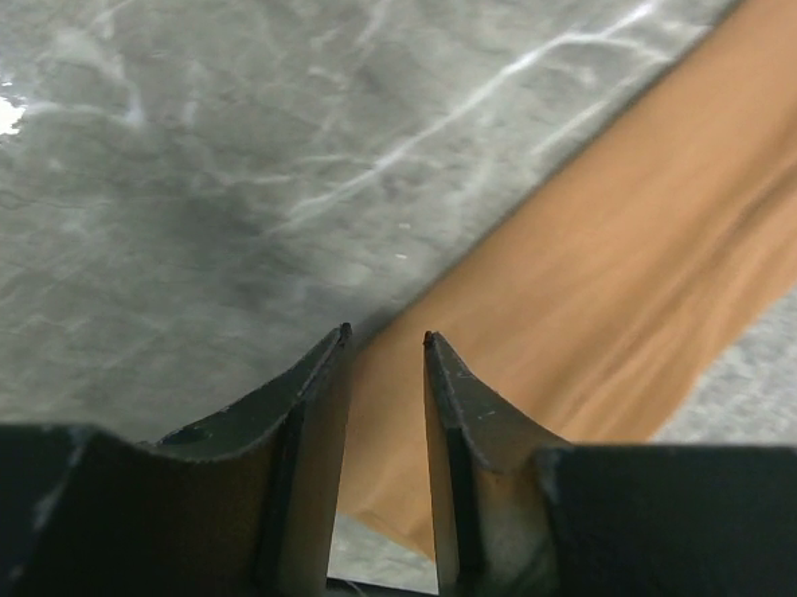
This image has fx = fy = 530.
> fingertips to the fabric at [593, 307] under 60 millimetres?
no
